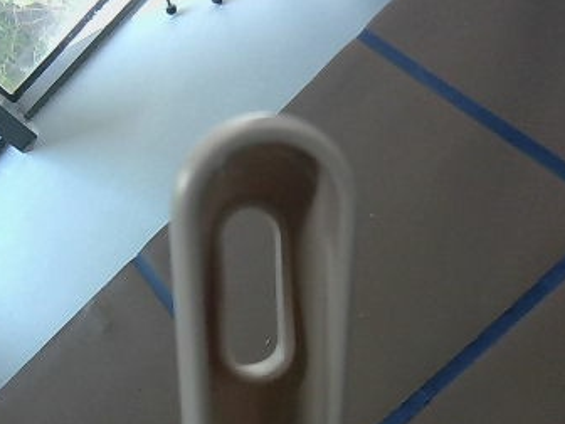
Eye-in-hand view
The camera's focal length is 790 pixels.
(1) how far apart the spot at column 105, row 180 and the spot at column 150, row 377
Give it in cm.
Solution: Somewhere around 155.1 cm.
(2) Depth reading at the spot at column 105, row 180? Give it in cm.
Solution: Around 203.7 cm.
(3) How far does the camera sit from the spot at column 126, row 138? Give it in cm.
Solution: The depth is 207.1 cm.
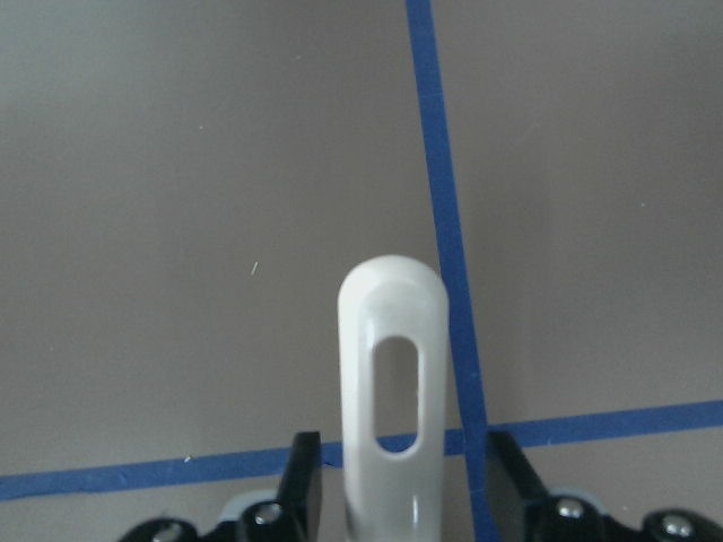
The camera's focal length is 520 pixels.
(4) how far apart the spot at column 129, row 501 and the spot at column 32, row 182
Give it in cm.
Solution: Somewhere around 13.1 cm.
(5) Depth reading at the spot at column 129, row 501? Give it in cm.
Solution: Around 19.9 cm.
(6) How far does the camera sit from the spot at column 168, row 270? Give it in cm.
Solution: The depth is 20.4 cm.
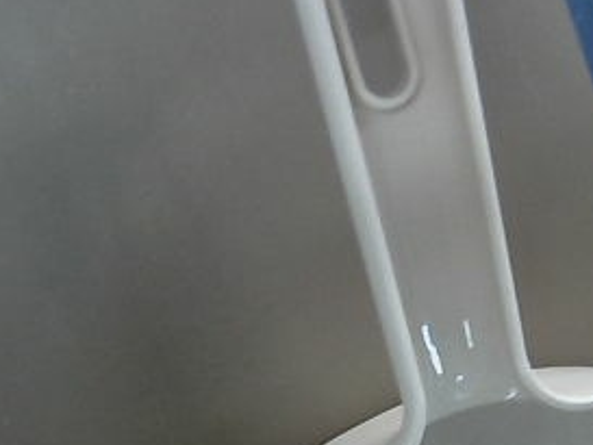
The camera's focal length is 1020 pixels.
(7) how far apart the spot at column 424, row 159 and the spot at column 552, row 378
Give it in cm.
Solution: Somewhere around 10.0 cm.
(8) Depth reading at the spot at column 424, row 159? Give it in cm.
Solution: Around 22.9 cm.
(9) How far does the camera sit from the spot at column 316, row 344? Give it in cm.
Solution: The depth is 29.6 cm.
